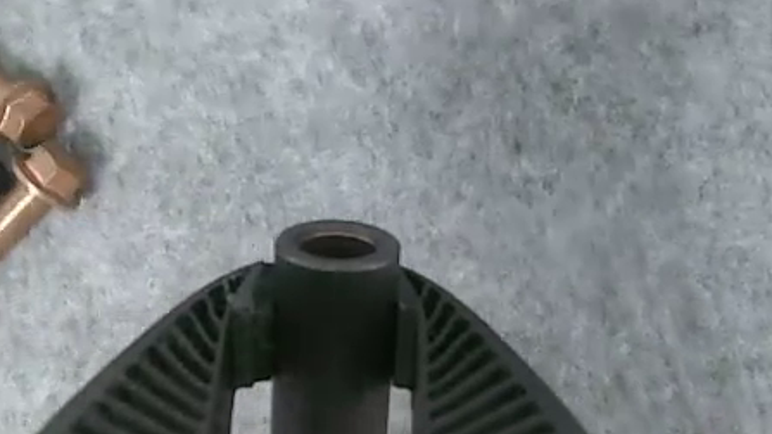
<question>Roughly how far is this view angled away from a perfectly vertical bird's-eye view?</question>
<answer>~3°</answer>
